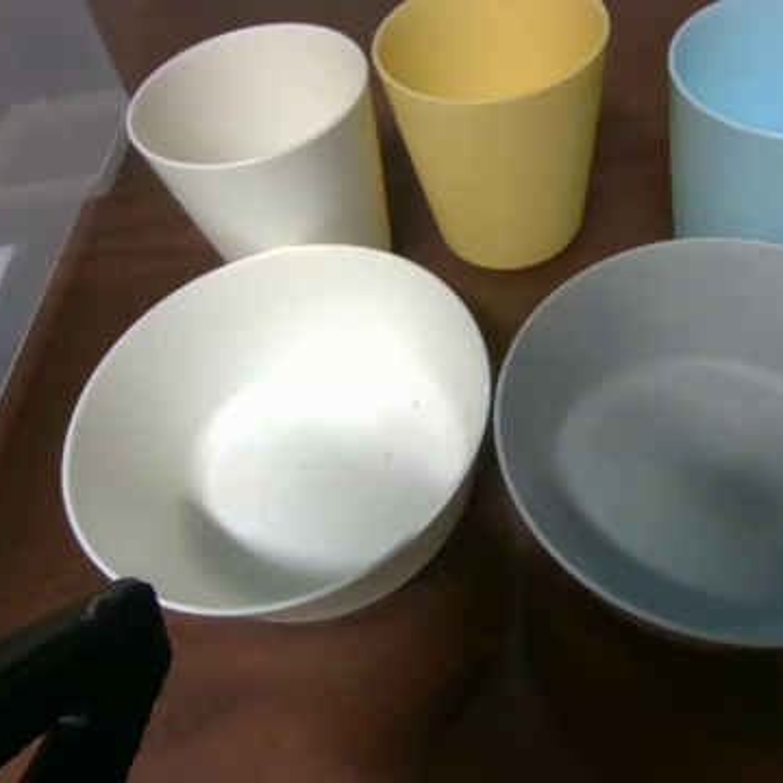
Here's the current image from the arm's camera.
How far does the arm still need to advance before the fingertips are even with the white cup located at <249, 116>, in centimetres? Approx. 19.9 cm.
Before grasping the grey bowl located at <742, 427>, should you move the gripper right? Yes.
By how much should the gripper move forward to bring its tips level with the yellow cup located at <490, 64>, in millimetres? Approx. 219 mm.
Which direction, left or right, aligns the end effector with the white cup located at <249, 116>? Left.
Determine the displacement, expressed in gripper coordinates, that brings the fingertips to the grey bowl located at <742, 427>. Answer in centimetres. 8.0 cm to the right, 3.4 cm down, 12.9 cm forward.
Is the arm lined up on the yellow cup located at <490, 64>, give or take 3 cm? No.
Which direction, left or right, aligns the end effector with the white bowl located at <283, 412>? Left.
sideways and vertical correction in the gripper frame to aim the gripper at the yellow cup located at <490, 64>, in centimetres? 0.2 cm to the left, 7.2 cm up.
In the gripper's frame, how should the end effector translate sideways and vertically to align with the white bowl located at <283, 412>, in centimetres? 7.5 cm to the left, 4.1 cm down.
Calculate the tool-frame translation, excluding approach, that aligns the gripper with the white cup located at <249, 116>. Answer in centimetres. 8.9 cm to the left, 5.5 cm up.
